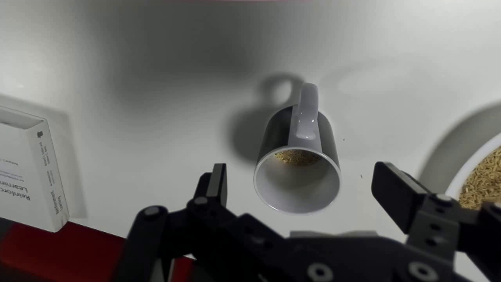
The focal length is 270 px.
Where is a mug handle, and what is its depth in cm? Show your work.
Location: (307, 128)
Edge pixels: (297, 110), (317, 112)
Apparent span = sqrt((317 - 297)**2 + (112 - 110)**2) = 20 px
Real span ~ 1.9 cm
Distance = focal length * real span / apparent span = 270 * 1.9 / 20 = 25.6 cm
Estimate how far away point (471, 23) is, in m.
0.255
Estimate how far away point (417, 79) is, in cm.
29.0
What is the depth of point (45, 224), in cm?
51.3
